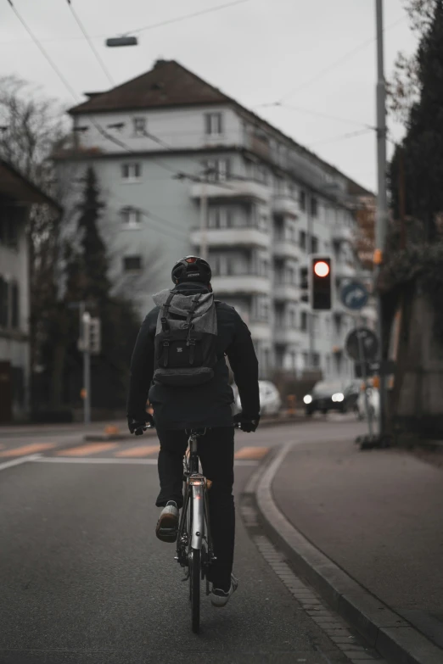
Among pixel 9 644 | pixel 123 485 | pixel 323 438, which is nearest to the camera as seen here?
pixel 9 644

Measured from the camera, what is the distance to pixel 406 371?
774 inches

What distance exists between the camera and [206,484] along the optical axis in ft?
20.5

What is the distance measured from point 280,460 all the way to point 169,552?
9.90 metres

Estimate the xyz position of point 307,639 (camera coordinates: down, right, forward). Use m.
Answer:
(1.59, 0.44, 6.02)

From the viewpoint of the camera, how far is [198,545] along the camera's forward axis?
235 inches

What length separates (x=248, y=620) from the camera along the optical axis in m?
6.47

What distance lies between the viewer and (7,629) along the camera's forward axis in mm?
6086

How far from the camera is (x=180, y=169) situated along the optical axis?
7012 cm

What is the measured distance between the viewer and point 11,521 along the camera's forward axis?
10797 mm

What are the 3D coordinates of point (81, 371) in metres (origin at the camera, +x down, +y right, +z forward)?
(1.70, -6.07, 50.84)

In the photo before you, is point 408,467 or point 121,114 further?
point 121,114

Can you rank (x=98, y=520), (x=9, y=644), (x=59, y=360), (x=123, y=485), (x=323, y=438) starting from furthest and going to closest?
(x=59, y=360) → (x=323, y=438) → (x=123, y=485) → (x=98, y=520) → (x=9, y=644)

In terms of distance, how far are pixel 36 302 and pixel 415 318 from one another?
31302mm

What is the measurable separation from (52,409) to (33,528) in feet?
114

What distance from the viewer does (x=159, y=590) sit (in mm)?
7305

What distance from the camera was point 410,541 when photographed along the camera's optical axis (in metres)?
8.80

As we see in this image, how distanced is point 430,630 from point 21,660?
6.43ft

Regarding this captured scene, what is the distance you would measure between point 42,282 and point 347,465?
1380 inches

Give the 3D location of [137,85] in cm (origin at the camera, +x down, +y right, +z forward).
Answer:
(-1541, -527, 7294)

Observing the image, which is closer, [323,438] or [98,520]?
[98,520]

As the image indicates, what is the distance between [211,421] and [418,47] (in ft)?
21.8

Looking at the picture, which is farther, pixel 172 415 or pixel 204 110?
pixel 204 110
